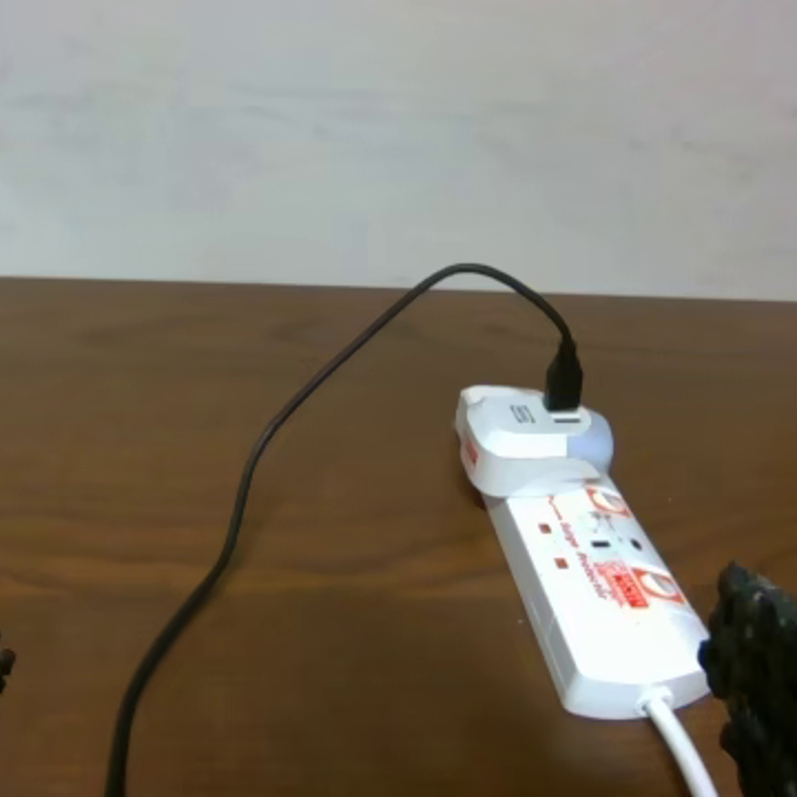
the white adapter at (620,629) aperture needed - 0.063 metres
the white adapter at (620,629) depth estimate - 0.277 metres
